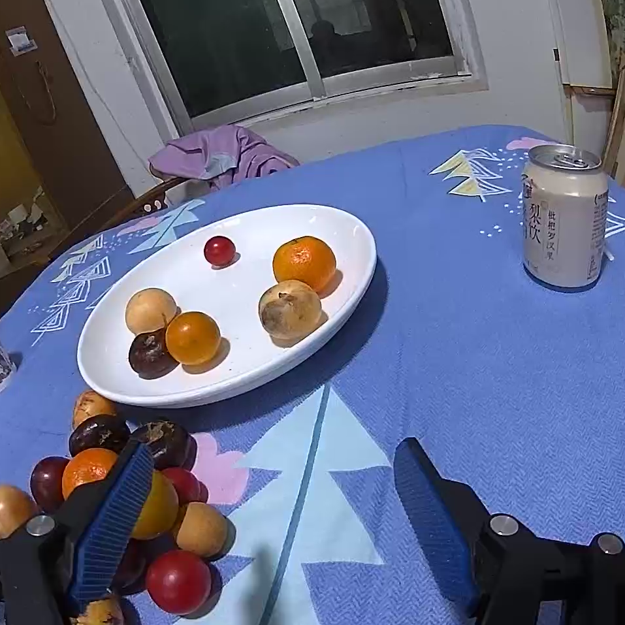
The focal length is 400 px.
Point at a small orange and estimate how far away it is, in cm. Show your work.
Location: (303, 258)
Opposite edges: (275, 253), (335, 269)
Span in the image = sqrt((335 - 275)^2 + (269 - 253)^2) = 62 px
Actual span ≈ 4.6 cm
Distance from the camera = focal length * actual span / span in the image = 400 * 4.6 / 62 = 29.7 cm
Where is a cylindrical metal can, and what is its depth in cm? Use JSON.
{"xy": [564, 179], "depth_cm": 18.6}
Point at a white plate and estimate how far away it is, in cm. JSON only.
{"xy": [226, 294], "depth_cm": 35.5}
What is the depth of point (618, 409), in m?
0.154
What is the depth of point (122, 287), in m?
0.383
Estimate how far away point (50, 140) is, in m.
1.058
